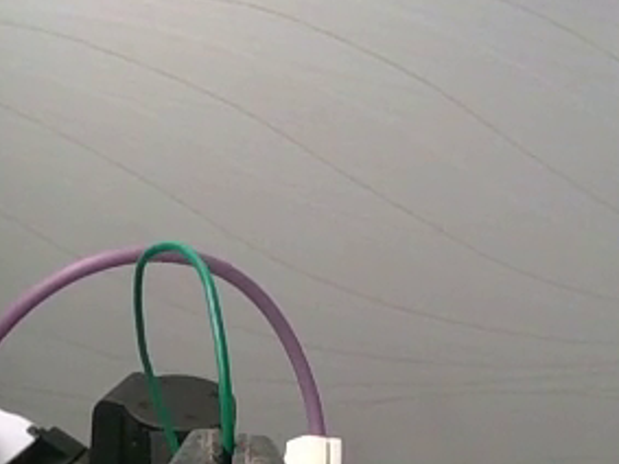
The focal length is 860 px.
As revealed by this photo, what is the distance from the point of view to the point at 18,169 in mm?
750

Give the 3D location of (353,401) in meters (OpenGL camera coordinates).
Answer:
(0.043, -0.169, -0.850)

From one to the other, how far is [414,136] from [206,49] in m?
0.190

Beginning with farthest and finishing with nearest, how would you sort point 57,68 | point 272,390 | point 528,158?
point 272,390, point 528,158, point 57,68

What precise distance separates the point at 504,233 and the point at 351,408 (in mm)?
226

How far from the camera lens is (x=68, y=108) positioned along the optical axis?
2.407ft

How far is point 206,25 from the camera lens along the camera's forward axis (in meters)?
0.716

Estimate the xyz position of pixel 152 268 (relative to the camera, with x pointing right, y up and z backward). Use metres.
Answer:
(-0.144, -0.033, -0.778)

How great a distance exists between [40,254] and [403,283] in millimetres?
337

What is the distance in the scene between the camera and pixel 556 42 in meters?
0.741

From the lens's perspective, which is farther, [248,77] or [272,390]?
[272,390]

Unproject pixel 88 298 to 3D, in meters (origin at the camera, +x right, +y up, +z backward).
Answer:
(-0.207, -0.062, -0.788)

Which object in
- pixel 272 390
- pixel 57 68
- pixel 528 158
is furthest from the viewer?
pixel 272 390

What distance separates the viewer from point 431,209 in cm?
78.5

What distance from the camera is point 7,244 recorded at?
77.2cm

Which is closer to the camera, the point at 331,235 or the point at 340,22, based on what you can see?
the point at 340,22

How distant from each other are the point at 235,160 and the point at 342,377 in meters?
0.240

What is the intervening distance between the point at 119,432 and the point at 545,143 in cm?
49.3

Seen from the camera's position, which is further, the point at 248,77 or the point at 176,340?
the point at 176,340

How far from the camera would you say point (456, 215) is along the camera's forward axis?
788mm

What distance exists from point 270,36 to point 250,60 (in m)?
0.025

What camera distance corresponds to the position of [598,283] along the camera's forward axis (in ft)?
2.692

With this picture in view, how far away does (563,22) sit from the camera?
735 mm
